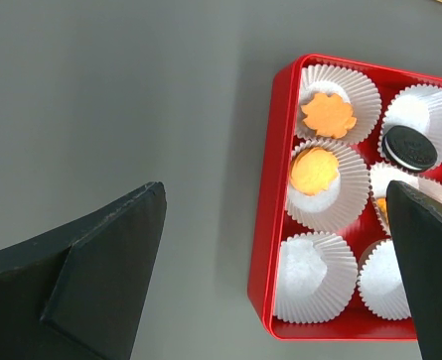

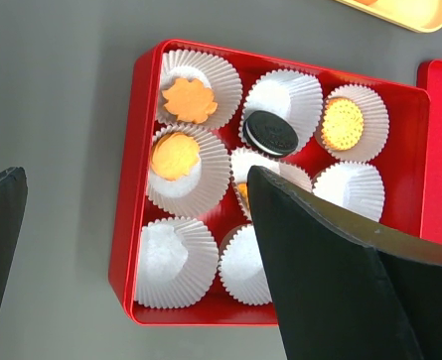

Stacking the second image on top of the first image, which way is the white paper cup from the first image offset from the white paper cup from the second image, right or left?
right
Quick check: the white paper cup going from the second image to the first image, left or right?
right
